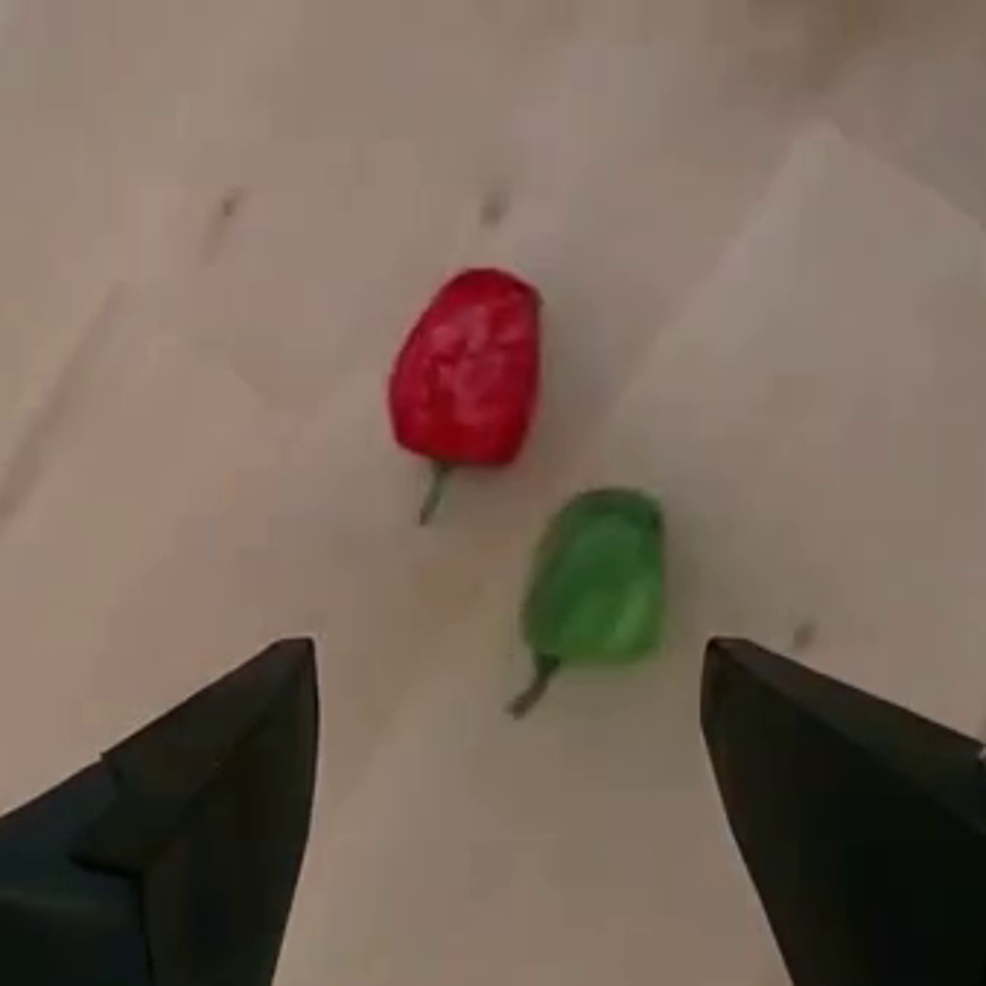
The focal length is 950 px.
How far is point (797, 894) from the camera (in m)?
0.086
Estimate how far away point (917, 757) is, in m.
0.075
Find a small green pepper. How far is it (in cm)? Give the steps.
Position in the image: (599, 573)
Edge pixels: (527, 596), (660, 615)
Size in pixels = √((660 - 527)² + (615 - 596)²) = 134 px
Real size ≈ 2.2 cm
Distance = focal length · real size / size in pixels = 950 · 2.2 / 134 = 15.6 cm
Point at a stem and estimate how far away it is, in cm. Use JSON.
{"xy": [526, 698], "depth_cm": 17.9}
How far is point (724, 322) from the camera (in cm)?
17.2
